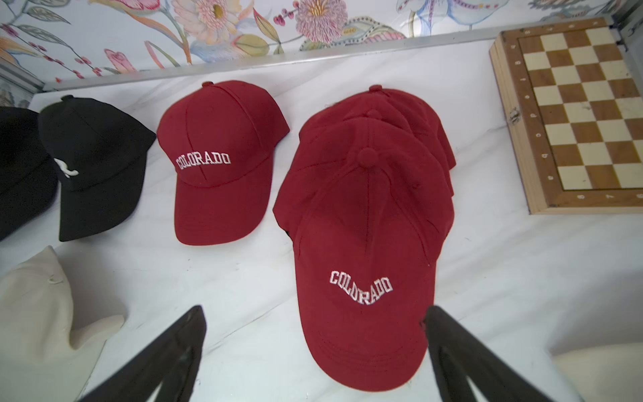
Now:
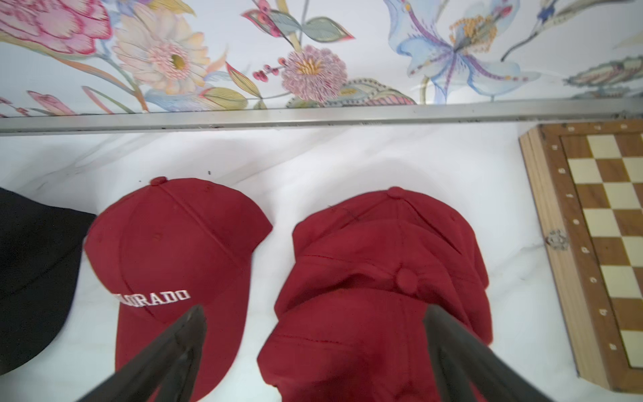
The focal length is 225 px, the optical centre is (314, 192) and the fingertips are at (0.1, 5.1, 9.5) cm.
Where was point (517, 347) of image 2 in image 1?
[480, 198]
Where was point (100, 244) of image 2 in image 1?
[171, 118]
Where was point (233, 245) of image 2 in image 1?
[261, 131]
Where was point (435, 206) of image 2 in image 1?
[406, 96]
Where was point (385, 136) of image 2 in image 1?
[379, 60]
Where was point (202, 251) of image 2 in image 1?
[240, 125]
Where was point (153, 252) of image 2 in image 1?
[208, 118]
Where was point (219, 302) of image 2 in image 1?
[250, 178]
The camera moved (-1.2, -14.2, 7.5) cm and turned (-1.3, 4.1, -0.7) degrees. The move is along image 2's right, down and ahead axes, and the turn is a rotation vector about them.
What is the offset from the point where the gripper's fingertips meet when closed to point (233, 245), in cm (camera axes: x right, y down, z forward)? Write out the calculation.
In image 1: (261, 131)
Lens distortion: small, but non-square pixels can throw off triangulation
Depth by eye ≈ 23.5 cm
Right of the camera ≈ -8.4 cm
Down from the camera ≈ 5.2 cm
Offset = (right, down, depth) − fingertips = (-8.4, 5.2, 23.5) − (0.1, 5.1, 9.5) = (-8.5, 0.1, 14.0) cm
Would closing now pinch that exact spot? no
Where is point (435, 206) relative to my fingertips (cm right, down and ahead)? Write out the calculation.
In image 1: (406, 96)
Lens distortion: small, but non-square pixels can throw off triangulation
Depth by eye ≈ 20.1 cm
Right of the camera = (x − centre x) × depth / focal length = (435 − 314) × 20.1 / 225 = 10.8 cm
Down from the camera = (y − centre y) × depth / focal length = (206 − 192) × 20.1 / 225 = 1.3 cm
Offset = (right, down, depth) − fingertips = (10.8, 1.3, 20.1) − (0.1, 5.1, 9.5) = (10.7, -3.8, 10.6) cm
Would closing now pinch that exact spot? no
